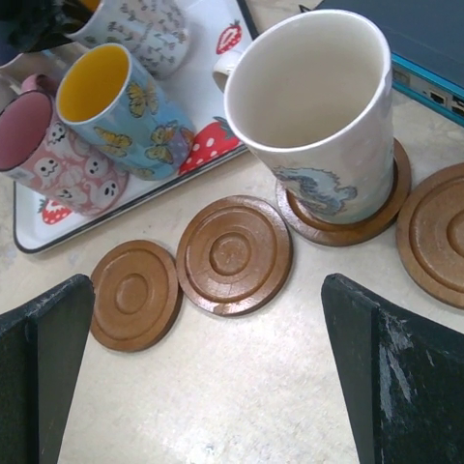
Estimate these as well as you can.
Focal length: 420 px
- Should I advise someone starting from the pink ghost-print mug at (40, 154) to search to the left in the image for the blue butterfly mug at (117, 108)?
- no
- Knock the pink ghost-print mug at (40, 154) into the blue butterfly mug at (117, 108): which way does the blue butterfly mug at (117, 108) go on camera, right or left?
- right
